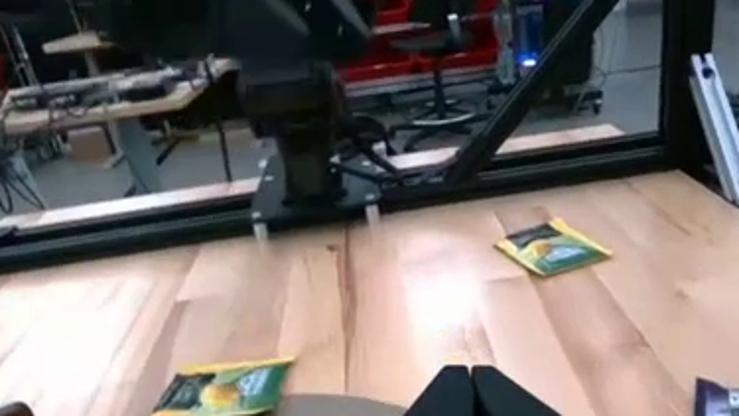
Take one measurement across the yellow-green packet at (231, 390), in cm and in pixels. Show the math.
Real size ≈ 7.5 cm
Endpoints: (162, 396), (280, 387)
Apparent size = √((280 - 162)² + (396 - 387)²) = 118 px
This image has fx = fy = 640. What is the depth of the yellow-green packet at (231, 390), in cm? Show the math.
Distance from the camera = focal length × real size / apparent size = 640 × 7.5 / 118 = 40.7 cm
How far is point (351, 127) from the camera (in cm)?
72.5
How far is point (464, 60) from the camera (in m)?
3.598
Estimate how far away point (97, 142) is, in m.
3.502
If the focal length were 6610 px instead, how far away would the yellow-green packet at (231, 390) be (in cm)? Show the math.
Distance from the camera = focal length × real size / apparent size = 6610 × 7.5 / 118 = 420.1 cm
